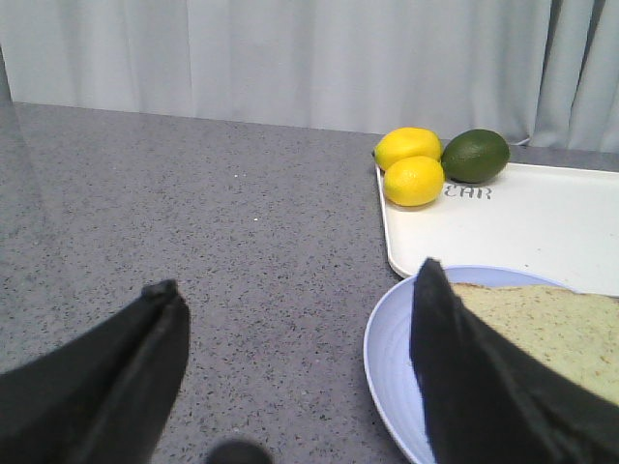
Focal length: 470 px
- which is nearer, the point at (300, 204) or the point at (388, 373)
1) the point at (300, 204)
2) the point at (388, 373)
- 2)
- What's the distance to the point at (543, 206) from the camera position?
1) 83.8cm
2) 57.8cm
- 2)
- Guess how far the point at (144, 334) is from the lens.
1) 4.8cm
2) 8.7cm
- 2)
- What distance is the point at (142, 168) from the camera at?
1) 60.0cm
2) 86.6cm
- 1)
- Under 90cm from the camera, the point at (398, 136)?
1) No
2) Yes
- 2)
